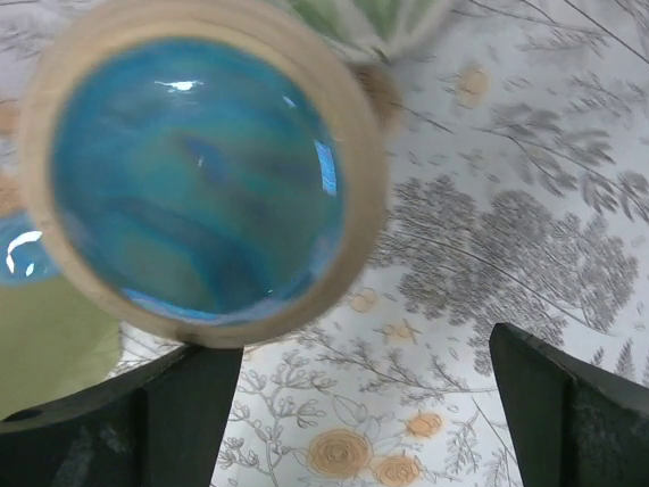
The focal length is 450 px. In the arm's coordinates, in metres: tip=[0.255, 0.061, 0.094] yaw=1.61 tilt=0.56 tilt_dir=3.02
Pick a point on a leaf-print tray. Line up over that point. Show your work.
Leaf-print tray: at (367, 31)
Where the gripper would land: (348, 263)
Offset right in the picture ≈ 0.010 m
Offset up in the picture ≈ 0.106 m
Picture right, in the arm's axes = (cos(yaw), sin(yaw)) = (cos(1.61), sin(1.61)) = (-0.039, 0.999)
Picture up, in the arm's axes = (-sin(yaw), cos(yaw)) = (-0.999, -0.039)
Move = offset right × picture right + offset up × picture up = 0.010 × (-0.039, 0.999) + 0.106 × (-0.999, -0.039) = (-0.106, 0.006) m
Goal = tip + move = (0.255, 0.061) + (-0.106, 0.006) = (0.149, 0.067) m
Distance to move = √((-0.106)² + 0.006²) = 0.106 m
Lined up already (within 0.02 m)? 0.106 ≥ 0.02, so no
